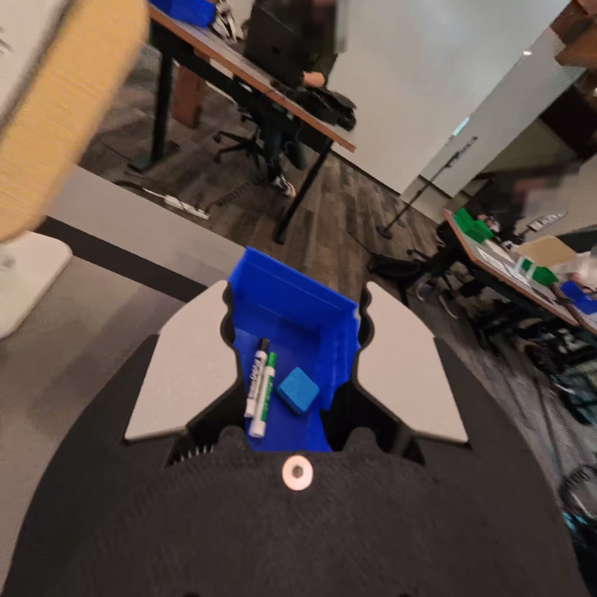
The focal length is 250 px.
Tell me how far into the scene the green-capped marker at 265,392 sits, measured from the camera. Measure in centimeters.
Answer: About 33.6 cm from the camera.
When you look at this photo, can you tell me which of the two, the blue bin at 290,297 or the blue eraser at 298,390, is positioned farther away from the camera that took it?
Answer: The blue bin is farther.
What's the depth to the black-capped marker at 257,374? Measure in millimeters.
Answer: 350 mm.
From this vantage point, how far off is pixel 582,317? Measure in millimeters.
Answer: About 2026 mm from the camera.
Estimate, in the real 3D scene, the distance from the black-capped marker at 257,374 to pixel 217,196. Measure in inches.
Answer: That's roughly 73.8 in.
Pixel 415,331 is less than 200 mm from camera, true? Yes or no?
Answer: yes
